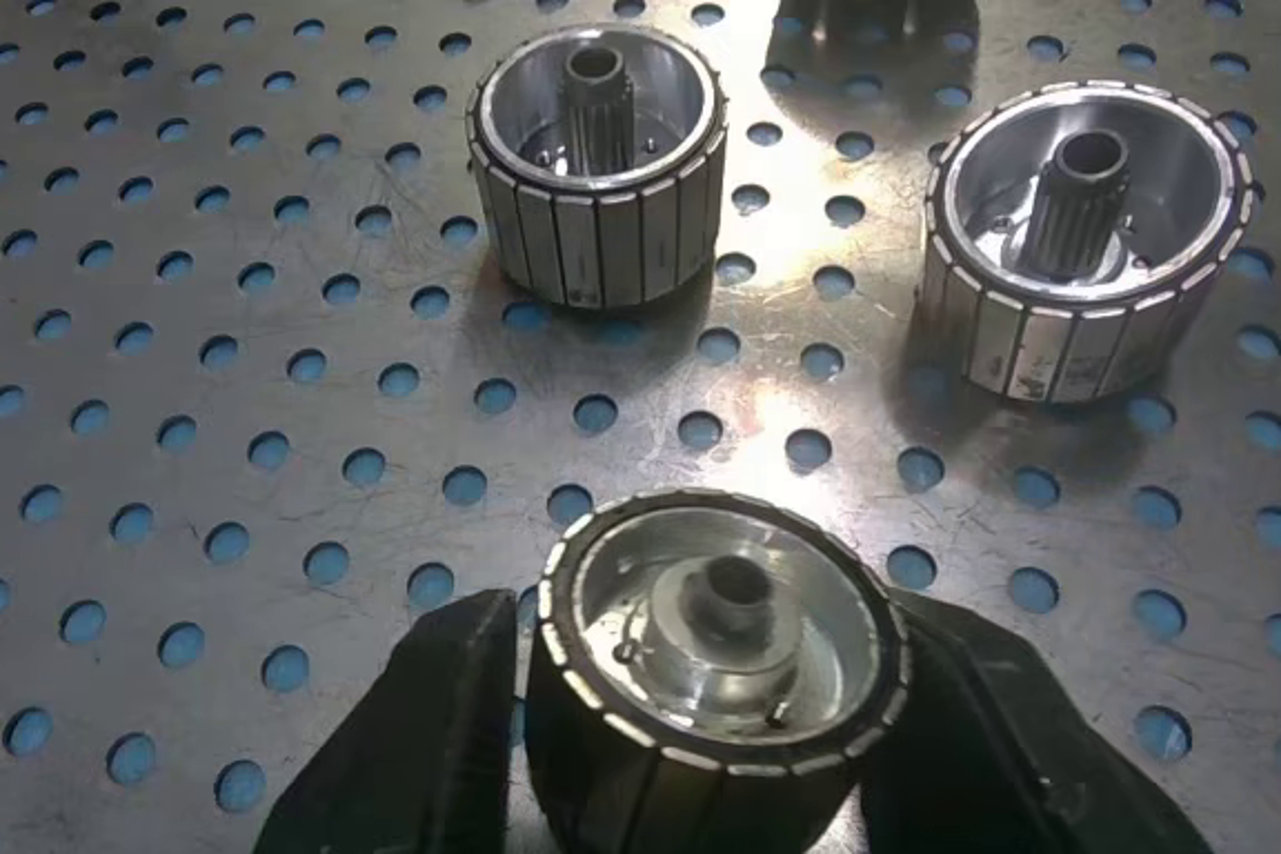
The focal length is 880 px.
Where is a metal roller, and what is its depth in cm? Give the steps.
Position in the image: (599, 121)
Edge pixels: (472, 167), (721, 167)
Apparent size = 721 - 472 = 249 px
Actual size ≈ 3.5 cm
Distance = focal length × actual size / apparent size = 880 × 3.5 / 249 = 12.4 cm
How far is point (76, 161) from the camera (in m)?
0.165
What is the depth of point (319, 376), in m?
0.136
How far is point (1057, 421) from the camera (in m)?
0.124
